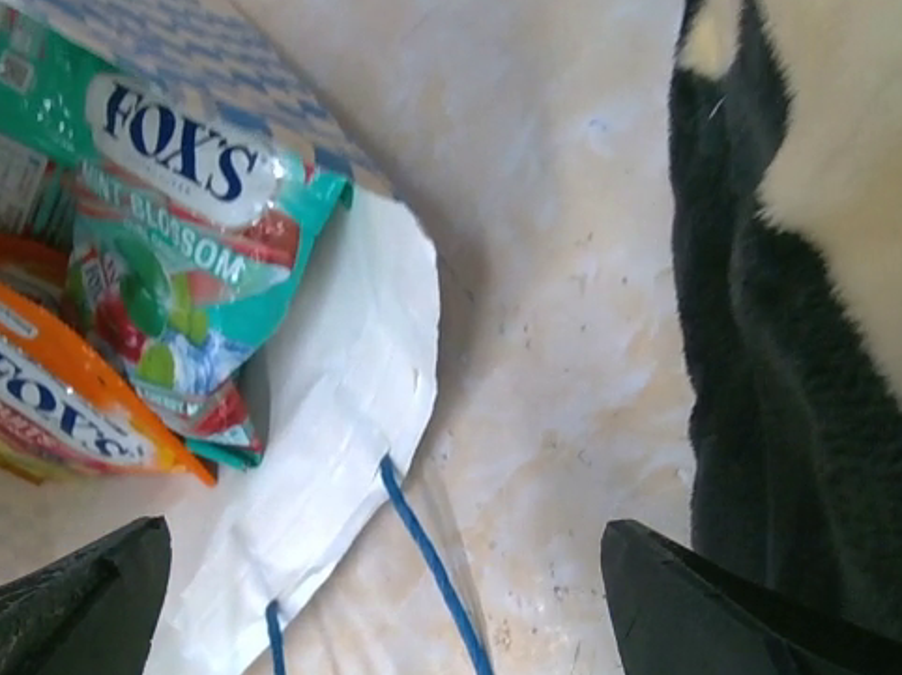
Input: To move the view from the teal packet seen at (180,260) over to the orange packet seen at (2,363), should the camera pan right or left?
Output: left
Input: To slide the teal packet seen at (180,260) to the nearest side edge of the photo, which way should it move, left or right?
Output: left
Input: Suppose a robot drags the orange packet seen at (2,363) a little to the left. Relative to the image, is that away from the centre or toward the centre?
Output: away from the centre
